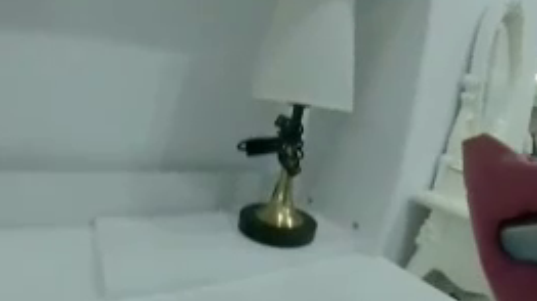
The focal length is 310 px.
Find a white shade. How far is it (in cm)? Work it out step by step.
Location: (306, 64)
Edges: (268, 33), (353, 45)
Size in the image = √((353 - 268)² + (45 - 33)²) = 86 px
Physical size ≈ 11.9 cm
Distance from the camera = focal length · physical size / size in the image = 310 · 11.9 / 86 = 42.9 cm
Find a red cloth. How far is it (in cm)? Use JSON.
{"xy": [511, 187], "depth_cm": 15.8}
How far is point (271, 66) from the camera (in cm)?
40.8
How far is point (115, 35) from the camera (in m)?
0.43
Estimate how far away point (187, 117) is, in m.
0.53
